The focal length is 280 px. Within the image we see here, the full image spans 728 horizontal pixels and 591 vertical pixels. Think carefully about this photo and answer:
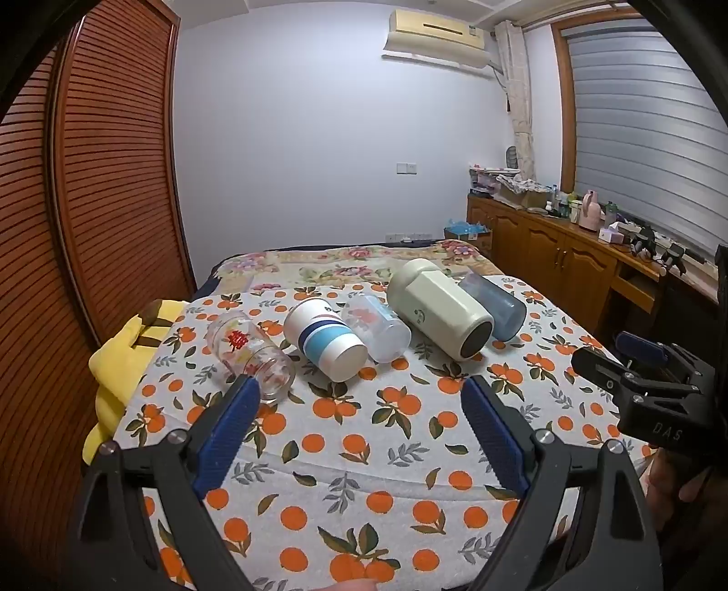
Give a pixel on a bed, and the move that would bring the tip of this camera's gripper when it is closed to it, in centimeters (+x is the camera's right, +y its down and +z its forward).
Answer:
(364, 254), offset (1.1, -28.3, 131.9)

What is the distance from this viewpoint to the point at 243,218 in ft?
6.63

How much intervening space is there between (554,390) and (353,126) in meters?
2.16

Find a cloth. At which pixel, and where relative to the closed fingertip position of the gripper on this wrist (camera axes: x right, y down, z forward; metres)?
(364, 436), offset (0.002, 0.088, 0.104)

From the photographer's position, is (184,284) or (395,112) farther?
(395,112)

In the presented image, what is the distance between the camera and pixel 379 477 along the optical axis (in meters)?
0.20

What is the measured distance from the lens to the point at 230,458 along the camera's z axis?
0.07 metres

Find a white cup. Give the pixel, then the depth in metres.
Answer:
(325, 339), 0.283 metres

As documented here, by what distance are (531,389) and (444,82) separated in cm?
246.7

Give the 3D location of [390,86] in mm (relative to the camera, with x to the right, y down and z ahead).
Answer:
(222, -1691, 1703)

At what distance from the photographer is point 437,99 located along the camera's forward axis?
179.8 centimetres

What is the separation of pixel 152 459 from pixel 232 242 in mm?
2342

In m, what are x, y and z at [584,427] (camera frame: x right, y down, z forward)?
(0.245, 0.138, 0.211)

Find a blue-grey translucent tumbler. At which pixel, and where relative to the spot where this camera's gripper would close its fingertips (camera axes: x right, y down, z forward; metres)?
[494,305], offset (0.178, -0.030, 0.217)

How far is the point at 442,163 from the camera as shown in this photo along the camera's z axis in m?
2.09

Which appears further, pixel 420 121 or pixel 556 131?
pixel 420 121

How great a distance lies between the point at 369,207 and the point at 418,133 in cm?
75.6

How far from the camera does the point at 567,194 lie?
58.92 inches

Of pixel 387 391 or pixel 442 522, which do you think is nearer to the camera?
pixel 442 522

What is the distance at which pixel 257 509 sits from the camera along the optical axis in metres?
0.16

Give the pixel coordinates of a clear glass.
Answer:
[250,353]

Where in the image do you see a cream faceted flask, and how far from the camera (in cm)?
(439,306), 31.8 cm

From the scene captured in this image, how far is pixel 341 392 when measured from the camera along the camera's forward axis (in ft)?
0.94
